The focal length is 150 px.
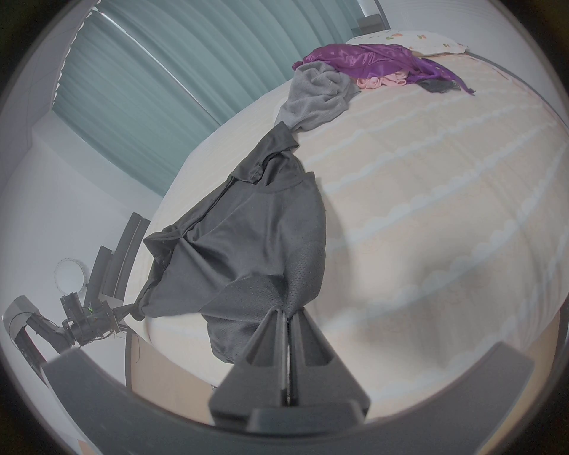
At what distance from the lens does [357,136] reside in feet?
0.709

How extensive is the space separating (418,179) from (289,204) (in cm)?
16.3

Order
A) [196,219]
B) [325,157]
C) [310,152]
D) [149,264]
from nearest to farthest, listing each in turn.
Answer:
[325,157]
[310,152]
[196,219]
[149,264]

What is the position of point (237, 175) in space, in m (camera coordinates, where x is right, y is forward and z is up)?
(-0.099, 0.309, 0.111)

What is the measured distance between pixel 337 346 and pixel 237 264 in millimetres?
155

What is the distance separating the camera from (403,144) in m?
0.165

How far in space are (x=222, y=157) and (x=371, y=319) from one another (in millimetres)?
617

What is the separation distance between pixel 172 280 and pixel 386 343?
388mm

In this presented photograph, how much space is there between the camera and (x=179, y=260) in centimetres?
31.0

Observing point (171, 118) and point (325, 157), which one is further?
point (171, 118)

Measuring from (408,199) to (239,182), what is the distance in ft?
1.034

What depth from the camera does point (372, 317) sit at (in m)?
0.111

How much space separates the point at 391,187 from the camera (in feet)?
0.501

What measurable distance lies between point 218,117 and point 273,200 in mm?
1617

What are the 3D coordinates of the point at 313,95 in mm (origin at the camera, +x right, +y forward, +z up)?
(60, 253, 273)

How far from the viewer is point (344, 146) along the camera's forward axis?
0.723ft

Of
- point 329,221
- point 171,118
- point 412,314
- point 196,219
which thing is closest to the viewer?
point 412,314

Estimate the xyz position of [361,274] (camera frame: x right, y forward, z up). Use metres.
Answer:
(0.074, 0.133, -0.044)

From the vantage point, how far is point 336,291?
0.138 metres

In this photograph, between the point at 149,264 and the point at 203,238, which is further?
the point at 149,264

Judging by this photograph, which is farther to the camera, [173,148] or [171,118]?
[173,148]

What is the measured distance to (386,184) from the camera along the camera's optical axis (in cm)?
15.8

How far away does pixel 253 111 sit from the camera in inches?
28.17
